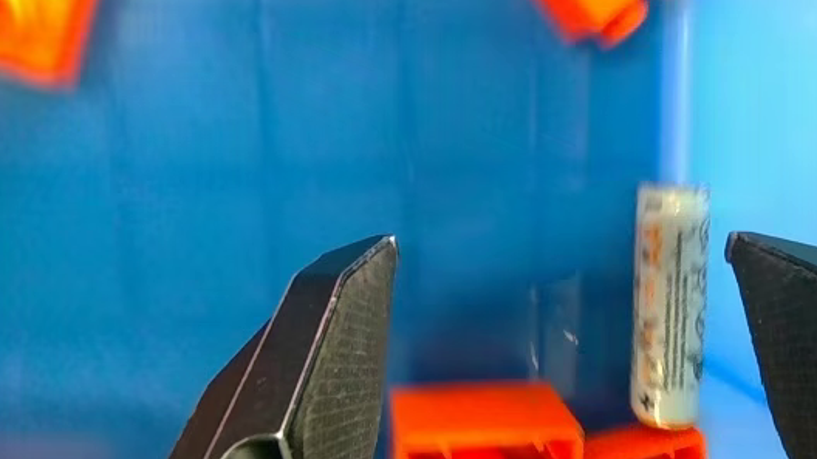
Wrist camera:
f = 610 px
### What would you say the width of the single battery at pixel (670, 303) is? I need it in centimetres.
1.4 cm.

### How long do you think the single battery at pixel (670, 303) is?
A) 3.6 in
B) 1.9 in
B)

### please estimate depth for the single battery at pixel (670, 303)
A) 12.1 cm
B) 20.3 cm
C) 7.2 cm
A)

